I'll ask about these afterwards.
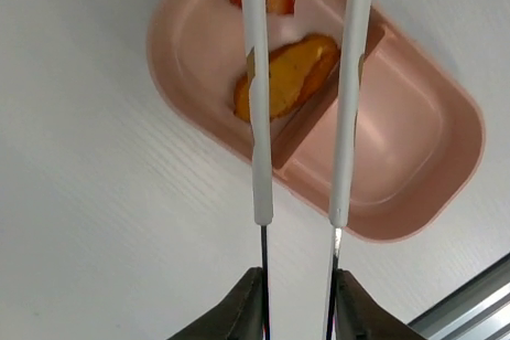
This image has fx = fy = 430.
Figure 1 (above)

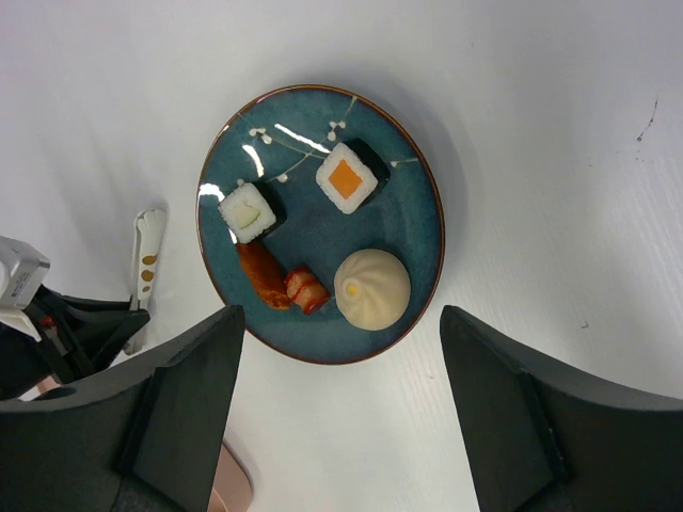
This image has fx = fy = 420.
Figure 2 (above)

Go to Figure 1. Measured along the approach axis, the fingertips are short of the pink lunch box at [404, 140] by 138mm.
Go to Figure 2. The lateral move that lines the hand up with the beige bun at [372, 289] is 21mm to the right.
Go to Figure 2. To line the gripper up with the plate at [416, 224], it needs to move 52mm to the right.
